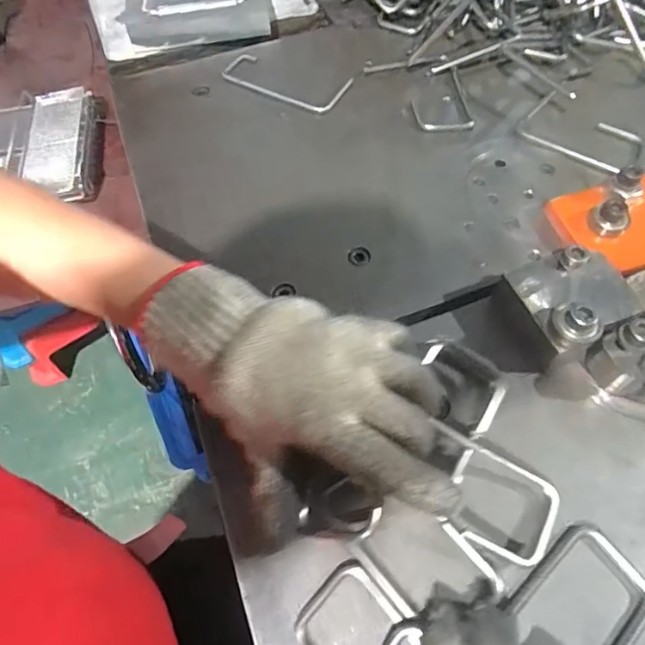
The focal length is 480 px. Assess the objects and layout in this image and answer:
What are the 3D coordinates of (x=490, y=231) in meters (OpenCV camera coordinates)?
(0.130, -0.070, 0.373)

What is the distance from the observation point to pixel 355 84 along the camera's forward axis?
0.47 m

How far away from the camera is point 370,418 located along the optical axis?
0.24m

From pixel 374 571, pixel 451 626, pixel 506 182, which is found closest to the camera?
pixel 451 626

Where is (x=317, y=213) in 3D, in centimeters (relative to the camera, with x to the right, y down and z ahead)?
(-0.3, -8.5, 37.9)

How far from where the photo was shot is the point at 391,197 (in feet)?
1.27

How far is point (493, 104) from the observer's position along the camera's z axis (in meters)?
0.45

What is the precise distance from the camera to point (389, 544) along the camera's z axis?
263 millimetres

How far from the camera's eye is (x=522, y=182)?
39.7cm

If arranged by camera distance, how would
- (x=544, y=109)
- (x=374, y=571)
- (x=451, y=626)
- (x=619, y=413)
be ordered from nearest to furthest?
(x=451, y=626)
(x=374, y=571)
(x=619, y=413)
(x=544, y=109)

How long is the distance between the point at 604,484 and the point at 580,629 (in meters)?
0.08

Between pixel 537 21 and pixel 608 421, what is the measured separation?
42.2 cm

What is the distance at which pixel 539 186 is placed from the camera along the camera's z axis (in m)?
0.39

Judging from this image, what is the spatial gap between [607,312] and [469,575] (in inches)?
7.03

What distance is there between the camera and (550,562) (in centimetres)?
25.7

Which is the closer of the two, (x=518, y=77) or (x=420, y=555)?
(x=420, y=555)

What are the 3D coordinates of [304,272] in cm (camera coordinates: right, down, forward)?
(-1.3, -3.7, 35.9)

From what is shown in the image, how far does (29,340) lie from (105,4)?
0.83 metres

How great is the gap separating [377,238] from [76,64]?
83.2 cm

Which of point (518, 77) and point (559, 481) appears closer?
point (559, 481)

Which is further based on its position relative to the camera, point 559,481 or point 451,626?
point 559,481

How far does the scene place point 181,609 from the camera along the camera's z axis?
49.6 cm

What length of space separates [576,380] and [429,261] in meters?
0.13
